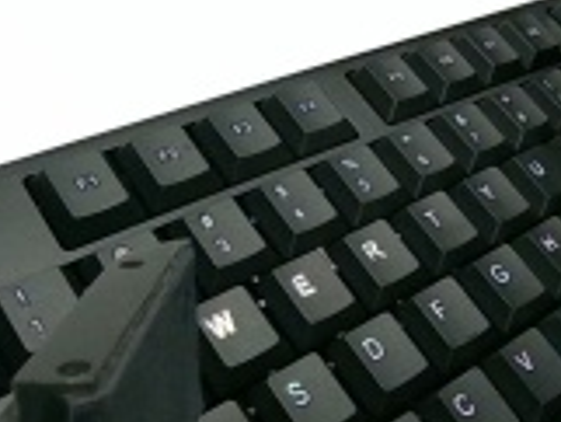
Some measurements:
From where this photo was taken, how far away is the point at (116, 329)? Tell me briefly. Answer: Somewhere near 7.9cm.
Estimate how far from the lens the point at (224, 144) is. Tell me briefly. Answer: Around 16.9cm.
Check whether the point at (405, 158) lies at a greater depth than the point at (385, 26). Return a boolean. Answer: False
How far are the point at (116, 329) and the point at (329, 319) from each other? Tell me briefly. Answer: Estimated: 7.6cm.
